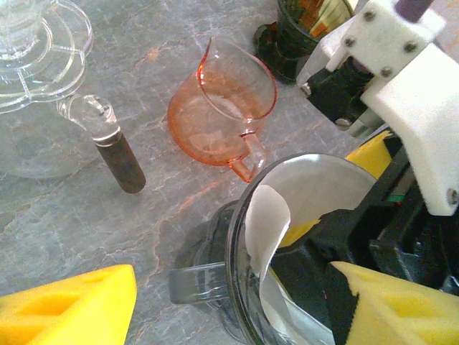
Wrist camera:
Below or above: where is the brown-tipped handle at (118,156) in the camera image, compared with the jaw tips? In the camera image, the brown-tipped handle at (118,156) is above the jaw tips.
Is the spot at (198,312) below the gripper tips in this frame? Yes.
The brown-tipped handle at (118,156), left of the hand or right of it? Confirmed: left.
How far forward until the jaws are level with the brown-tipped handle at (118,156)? Estimated 12 cm.
